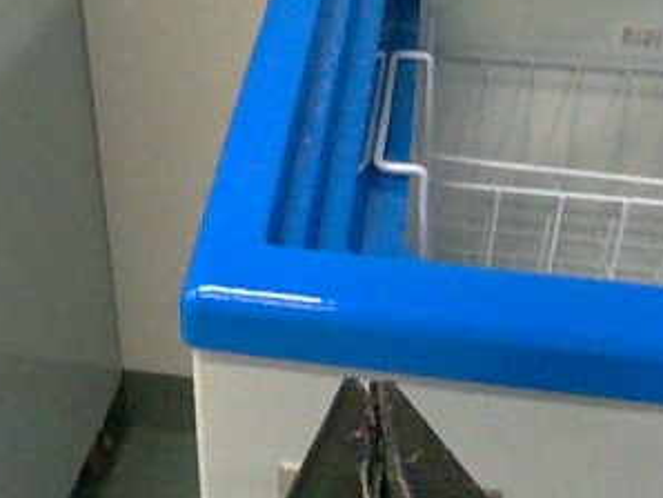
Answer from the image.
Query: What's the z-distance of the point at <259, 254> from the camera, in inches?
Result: 10.4
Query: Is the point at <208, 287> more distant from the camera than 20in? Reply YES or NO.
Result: NO
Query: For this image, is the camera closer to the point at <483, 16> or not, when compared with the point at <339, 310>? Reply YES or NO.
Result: NO
